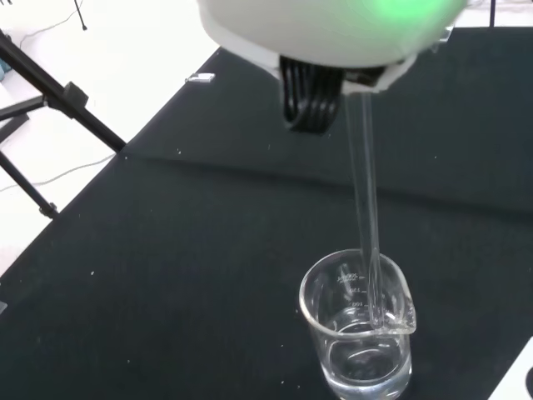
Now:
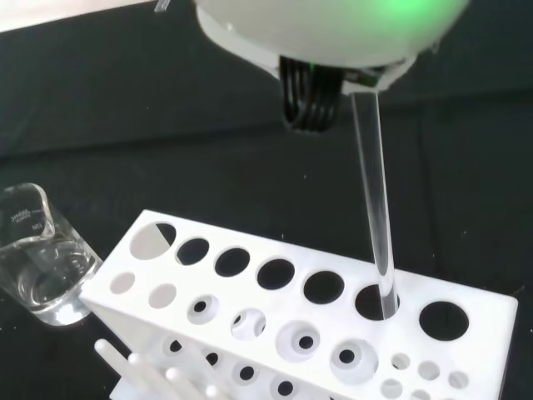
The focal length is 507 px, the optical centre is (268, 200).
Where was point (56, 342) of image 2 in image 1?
out of view
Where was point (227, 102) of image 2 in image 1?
out of view
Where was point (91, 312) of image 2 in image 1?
out of view
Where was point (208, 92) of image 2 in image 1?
[515, 159]
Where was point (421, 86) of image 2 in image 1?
out of view
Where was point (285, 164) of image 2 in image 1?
out of view
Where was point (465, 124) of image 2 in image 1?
out of view
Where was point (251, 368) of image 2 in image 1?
out of view
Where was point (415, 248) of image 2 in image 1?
out of view
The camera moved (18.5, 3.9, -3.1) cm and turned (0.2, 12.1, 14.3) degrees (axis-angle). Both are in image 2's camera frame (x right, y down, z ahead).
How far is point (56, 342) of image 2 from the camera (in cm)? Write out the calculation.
In image 1: out of view, so can't triangulate
Depth by eye ≈ 39.8 cm
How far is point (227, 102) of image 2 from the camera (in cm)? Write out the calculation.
In image 1: out of view, so can't triangulate
Depth by eye ≈ 55.7 cm
